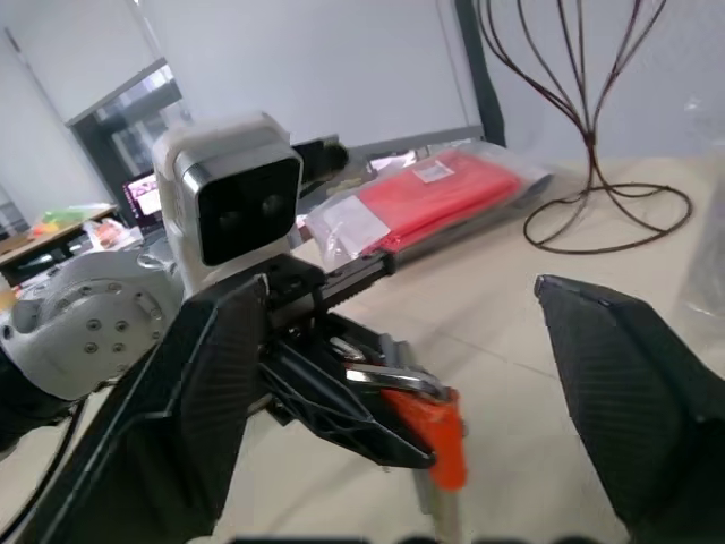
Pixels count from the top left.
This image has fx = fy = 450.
> As seen in the photo, which lies farther from the camera: the spot at column 359, row 481 or the holder near column 437, row 425?
the spot at column 359, row 481
> As seen in the photo, which lies farther from the camera: the spot at column 292, row 500 or the spot at column 172, row 170?
the spot at column 292, row 500
> As seen in the photo, which lies farther from the camera: the spot at column 469, row 341 or the spot at column 304, row 145?
the spot at column 469, row 341
